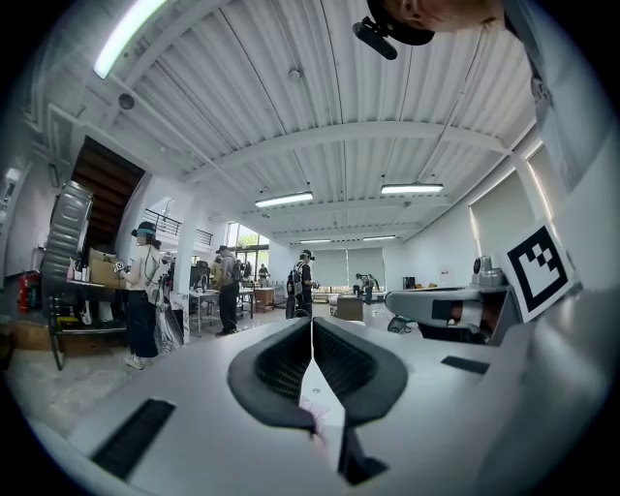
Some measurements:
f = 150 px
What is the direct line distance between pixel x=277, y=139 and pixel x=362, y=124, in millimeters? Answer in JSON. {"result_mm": 1077}
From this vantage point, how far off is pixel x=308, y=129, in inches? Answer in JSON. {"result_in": 60.6}
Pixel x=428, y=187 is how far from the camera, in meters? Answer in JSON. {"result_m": 2.008}
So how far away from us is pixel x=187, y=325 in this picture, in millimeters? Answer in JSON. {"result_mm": 1634}
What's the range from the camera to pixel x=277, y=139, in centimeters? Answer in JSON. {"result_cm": 161.9}
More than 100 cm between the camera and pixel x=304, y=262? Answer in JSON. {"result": true}
